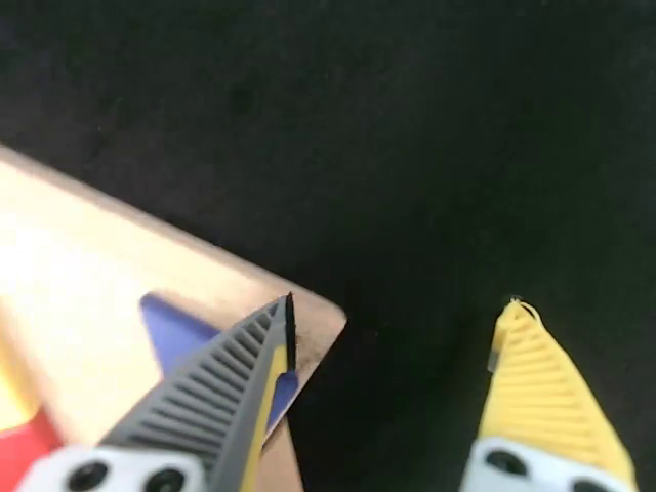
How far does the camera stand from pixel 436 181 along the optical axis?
0.130 metres

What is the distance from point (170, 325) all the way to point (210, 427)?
42 mm

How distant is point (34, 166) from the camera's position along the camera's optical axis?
107 mm

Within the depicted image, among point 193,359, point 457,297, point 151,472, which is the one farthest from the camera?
point 457,297

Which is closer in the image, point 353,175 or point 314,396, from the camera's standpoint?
point 353,175

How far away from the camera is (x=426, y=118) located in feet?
0.406

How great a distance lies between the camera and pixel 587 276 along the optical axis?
0.498 ft

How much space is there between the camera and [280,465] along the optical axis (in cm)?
14.6

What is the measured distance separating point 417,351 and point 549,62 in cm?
9.1

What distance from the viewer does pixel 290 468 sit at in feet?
0.482

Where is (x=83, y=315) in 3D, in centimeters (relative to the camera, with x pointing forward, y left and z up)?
(11.9, 5.9, -1.9)

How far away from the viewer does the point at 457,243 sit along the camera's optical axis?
0.138 meters

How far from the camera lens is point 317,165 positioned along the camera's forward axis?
0.399ft

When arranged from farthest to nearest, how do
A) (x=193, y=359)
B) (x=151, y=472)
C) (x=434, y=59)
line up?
(x=434, y=59)
(x=193, y=359)
(x=151, y=472)

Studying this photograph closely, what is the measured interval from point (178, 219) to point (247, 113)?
32 mm

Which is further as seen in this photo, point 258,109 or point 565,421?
point 258,109

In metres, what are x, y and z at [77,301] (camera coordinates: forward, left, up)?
(0.118, 0.060, -0.016)

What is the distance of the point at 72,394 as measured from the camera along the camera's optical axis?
0.126m

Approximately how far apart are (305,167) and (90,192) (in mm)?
52

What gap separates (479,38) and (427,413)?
4.56 inches

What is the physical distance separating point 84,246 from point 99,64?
0.042m

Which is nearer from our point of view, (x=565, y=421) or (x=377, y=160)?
(x=565, y=421)

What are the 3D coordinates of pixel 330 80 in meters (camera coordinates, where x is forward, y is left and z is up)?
(0.116, -0.003, 0.039)
